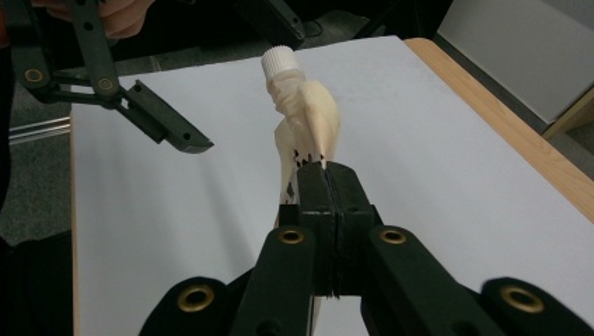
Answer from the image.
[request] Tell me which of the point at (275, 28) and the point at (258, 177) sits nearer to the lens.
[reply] The point at (275, 28).
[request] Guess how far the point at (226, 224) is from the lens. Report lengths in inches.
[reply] The depth is 11.6 in.
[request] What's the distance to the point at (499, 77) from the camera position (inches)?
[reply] Depth: 53.9 in.
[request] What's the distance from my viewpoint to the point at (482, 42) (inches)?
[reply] Looks like 54.4 in.
